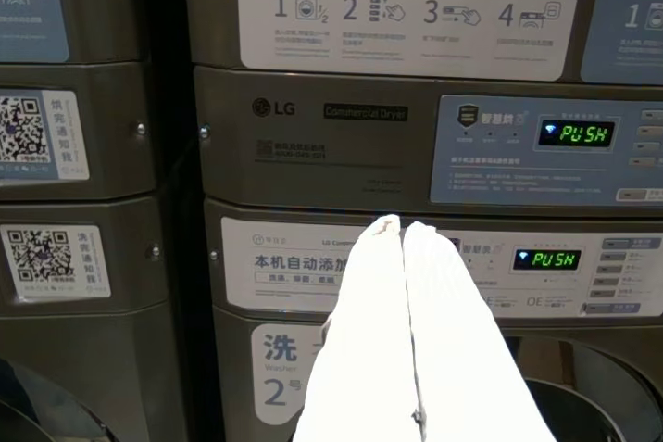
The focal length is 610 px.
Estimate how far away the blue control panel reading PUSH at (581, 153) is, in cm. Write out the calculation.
Physical size: about 10.2 cm
Endpoints: (580, 204), (583, 100)
Apparent size = sqrt((583 - 580)^2 + (204 - 100)^2) = 104 px
Depth = focal length * physical size / apparent size = 610 * 10.2 / 104 = 59.8 cm
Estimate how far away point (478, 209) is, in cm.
60.2
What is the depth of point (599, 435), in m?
0.792
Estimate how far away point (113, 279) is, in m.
0.649
